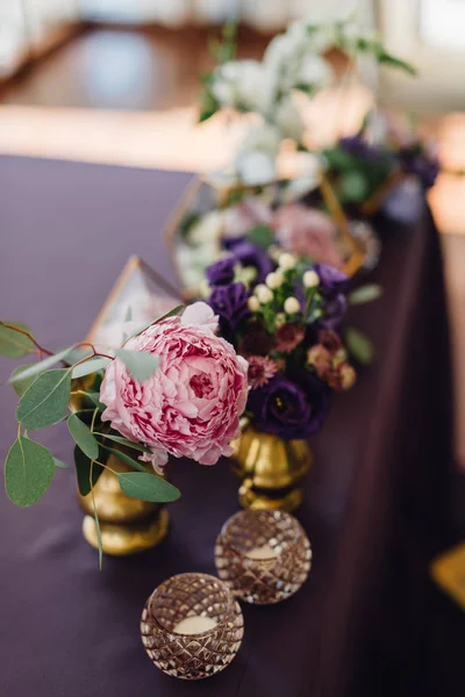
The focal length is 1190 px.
Does the pink peony near 180,390 surpass 0.09 m in width? -> Yes.
Would a ruler show the gold metal frame near 221,200 as wider than 0.5 m? -> No.
What does the cut crystal candle holder near 192,626 measure across? -> Roughly 0.080 m.
Compared to 0.2 m, is the gold vase near 121,516 wider? -> No.
What depth would a depth sensor at the camera report for the cut crystal candle holder near 192,626? -> About 0.940 m from the camera.
Measure the tea light candle near 194,625 for me, longest side. -> Around 0.034 m, longest side.
